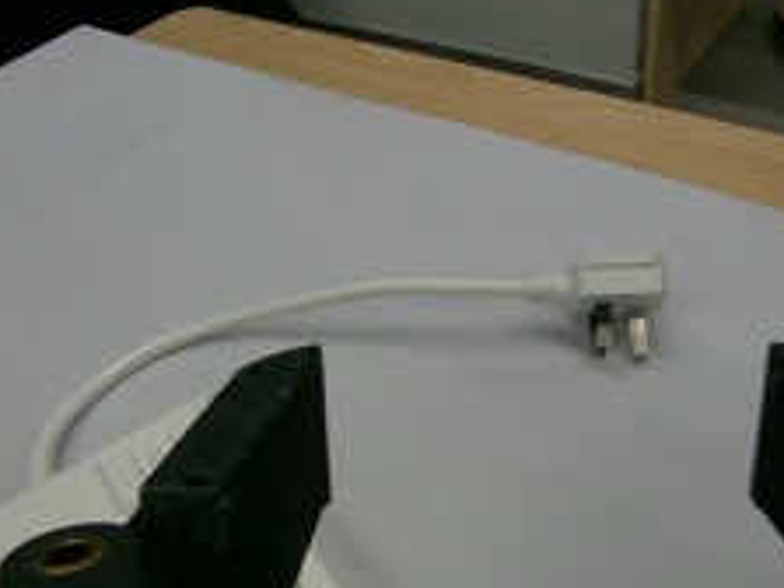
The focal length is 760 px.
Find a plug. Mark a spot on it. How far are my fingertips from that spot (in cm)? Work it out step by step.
Where the fingertips would meet: pixel (538, 390), depth ~ 11.2 cm
Plug: pixel (617, 295), depth ~ 28.4 cm
Forward = object depth - fingertip depth = 28.4 - 11.2 = 17.2 cm
Right of the fingertips ~ 4.3 cm
Down from the fingertips ~ -2.5 cm
Total distance = sqrt(forward**2 + right**2 + down**2) = sqrt(17.2**2 + 4.3**2 + (-2.5)**2) = 17.9 cm
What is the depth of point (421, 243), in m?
0.358
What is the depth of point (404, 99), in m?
0.491
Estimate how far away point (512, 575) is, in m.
0.240
